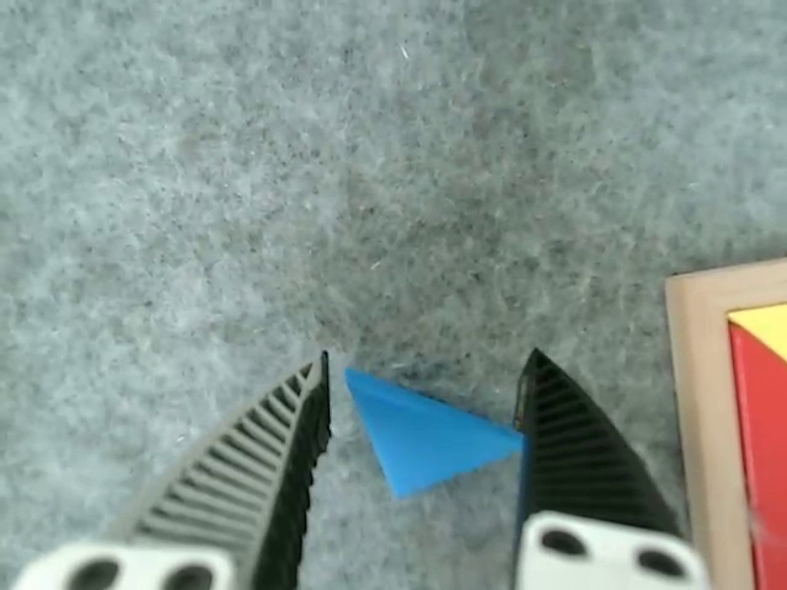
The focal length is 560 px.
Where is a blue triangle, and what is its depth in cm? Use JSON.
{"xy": [427, 441], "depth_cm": 13.1}
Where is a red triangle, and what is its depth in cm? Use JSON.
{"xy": [760, 369], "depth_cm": 13.2}
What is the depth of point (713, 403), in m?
0.134
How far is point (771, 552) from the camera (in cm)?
13.4
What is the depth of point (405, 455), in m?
0.132
